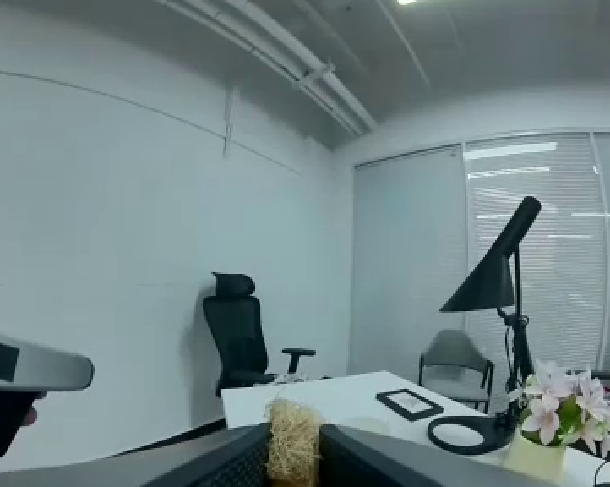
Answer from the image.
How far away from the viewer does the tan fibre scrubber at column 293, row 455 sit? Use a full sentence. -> The camera sees the tan fibre scrubber at column 293, row 455 at a depth of 0.06 meters.
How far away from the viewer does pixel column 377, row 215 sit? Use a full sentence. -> The camera sees pixel column 377, row 215 at a depth of 2.46 meters.
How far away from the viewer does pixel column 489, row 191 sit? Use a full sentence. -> The camera sees pixel column 489, row 191 at a depth of 1.81 meters.
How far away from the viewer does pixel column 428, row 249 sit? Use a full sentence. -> The camera sees pixel column 428, row 249 at a depth of 2.08 meters.
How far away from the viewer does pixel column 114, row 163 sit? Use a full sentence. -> The camera sees pixel column 114, row 163 at a depth of 1.24 meters.
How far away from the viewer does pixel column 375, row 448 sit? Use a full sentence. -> The camera sees pixel column 375, row 448 at a depth of 0.05 meters.
